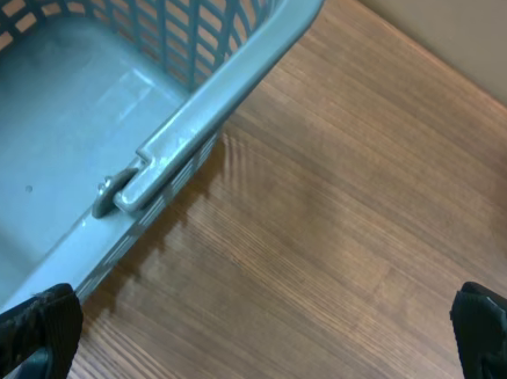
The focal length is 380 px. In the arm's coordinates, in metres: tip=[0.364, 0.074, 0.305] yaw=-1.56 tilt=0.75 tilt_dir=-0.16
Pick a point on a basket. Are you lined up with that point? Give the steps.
Basket: at (80, 65)
Spot straight below the gripper: (220, 284)
Offset right in the picture ≈ -0.162 m
Offset up in the picture ≈ 0.225 m
Picture right, in the arm's axes = (cos(yaw), sin(yaw)) = (cos(-1.56), sin(-1.56)) = (0.011, -1.000)
Picture up, in the arm's axes = (-sin(yaw), cos(yaw)) = (1.000, 0.011)
Move = offset right × picture right + offset up × picture up = -0.162 × (0.011, -1.000) + 0.225 × (1.000, 0.011) = (0.223, 0.164) m
Target = tip + move = (0.364, 0.074) + (0.223, 0.164) = (0.587, 0.238) m
Length of the move = √(0.223² + 0.164²) = 0.277 m
Lined up (within 0.02 m)? 0.277 ≥ 0.02, so no
